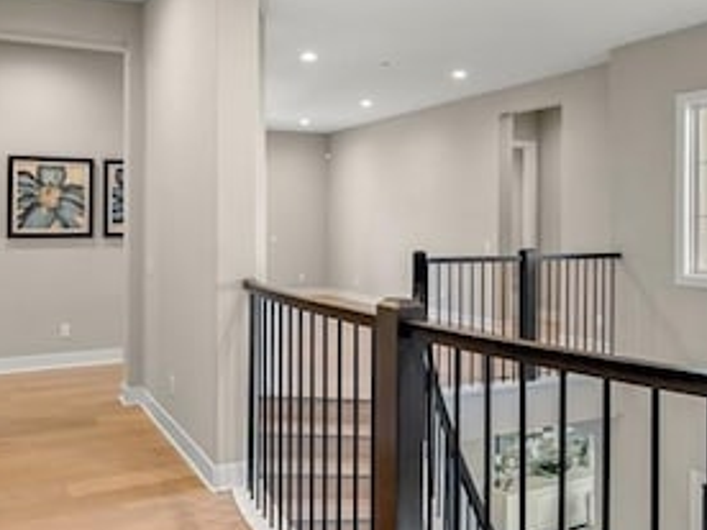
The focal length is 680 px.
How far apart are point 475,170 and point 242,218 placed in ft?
19.0

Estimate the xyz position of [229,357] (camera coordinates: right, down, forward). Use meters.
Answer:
(-0.64, 0.46, 3.38)

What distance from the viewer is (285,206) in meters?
11.6

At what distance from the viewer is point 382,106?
30.3ft

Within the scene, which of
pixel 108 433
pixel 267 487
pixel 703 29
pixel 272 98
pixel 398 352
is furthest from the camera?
pixel 272 98

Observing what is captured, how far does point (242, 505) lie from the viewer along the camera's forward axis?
320 cm

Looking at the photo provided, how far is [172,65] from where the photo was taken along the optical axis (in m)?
4.01

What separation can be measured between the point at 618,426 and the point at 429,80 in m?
4.06

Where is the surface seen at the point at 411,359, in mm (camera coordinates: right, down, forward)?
(168, 288, 2122)

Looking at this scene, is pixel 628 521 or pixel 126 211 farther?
pixel 628 521

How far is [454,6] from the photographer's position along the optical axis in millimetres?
5081

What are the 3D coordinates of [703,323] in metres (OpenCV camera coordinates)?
(2.75, 0.45, 5.65)

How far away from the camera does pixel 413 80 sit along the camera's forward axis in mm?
7646

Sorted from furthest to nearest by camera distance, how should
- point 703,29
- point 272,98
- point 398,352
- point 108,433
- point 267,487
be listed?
point 272,98
point 703,29
point 108,433
point 267,487
point 398,352

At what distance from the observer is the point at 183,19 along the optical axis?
380cm

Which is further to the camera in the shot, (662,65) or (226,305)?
(662,65)

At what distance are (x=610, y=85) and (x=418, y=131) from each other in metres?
3.51

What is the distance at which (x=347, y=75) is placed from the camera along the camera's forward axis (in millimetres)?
7345

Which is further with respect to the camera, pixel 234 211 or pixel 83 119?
pixel 83 119

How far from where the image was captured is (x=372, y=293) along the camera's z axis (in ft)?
34.8

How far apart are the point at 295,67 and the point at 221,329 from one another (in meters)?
4.28

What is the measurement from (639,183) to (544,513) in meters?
5.19

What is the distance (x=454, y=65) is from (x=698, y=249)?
2845mm
